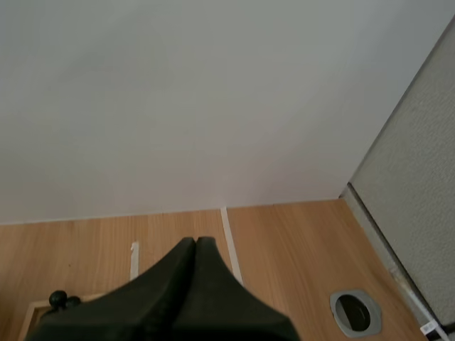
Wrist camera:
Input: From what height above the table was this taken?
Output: approximately 43.8 cm
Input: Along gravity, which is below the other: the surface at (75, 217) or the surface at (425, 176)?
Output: the surface at (75, 217)
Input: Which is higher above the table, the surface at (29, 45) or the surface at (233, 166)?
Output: the surface at (29, 45)
